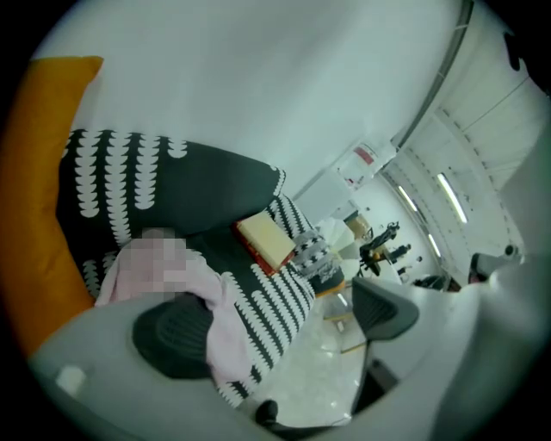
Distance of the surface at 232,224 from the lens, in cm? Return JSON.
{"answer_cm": 54.1}

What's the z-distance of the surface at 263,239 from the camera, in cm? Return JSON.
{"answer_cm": 50.3}

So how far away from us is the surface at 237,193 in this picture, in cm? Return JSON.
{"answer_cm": 48.5}

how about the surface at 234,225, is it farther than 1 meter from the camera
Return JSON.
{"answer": false}

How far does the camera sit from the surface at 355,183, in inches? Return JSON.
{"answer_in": 37.4}

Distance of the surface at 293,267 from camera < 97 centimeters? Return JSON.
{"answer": true}

